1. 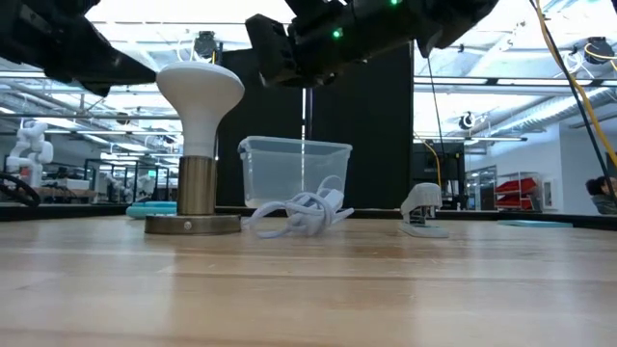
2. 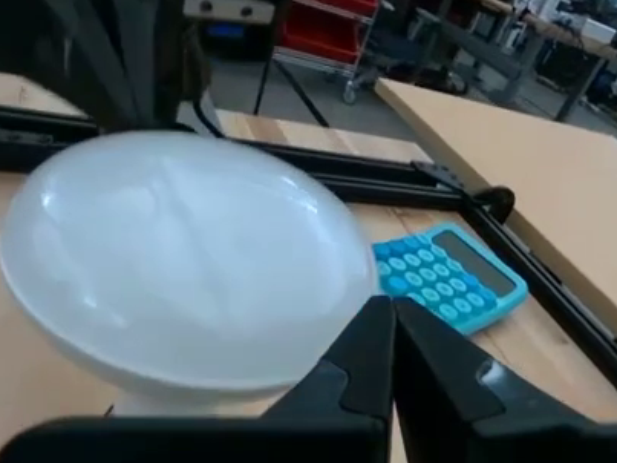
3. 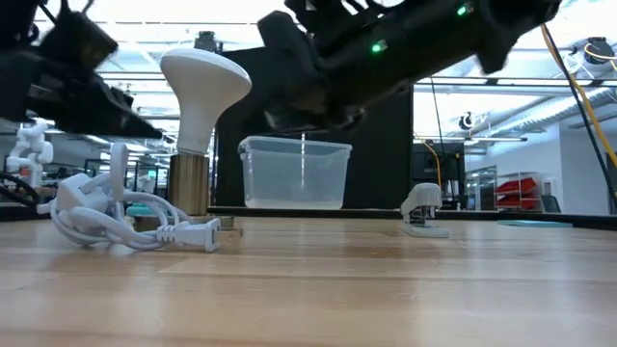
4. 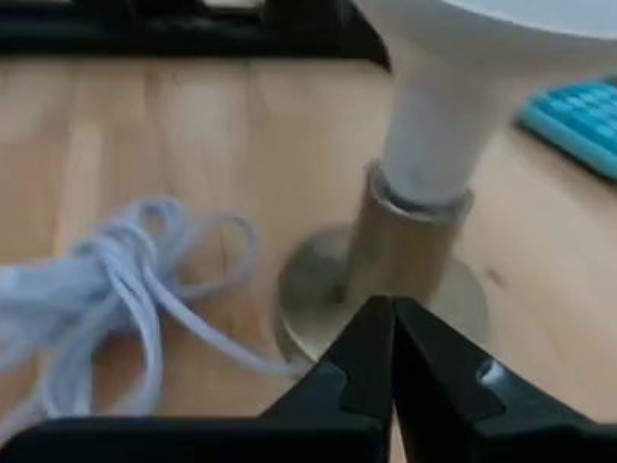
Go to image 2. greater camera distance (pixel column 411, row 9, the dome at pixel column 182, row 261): Pixel column 411, row 9
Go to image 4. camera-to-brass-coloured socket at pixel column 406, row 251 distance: 0.175 m
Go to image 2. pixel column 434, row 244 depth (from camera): 0.449 m
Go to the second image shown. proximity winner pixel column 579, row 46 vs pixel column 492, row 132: Pixel column 492, row 132
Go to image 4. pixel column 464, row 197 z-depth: 0.169 m
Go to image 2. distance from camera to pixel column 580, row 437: 0.035 m
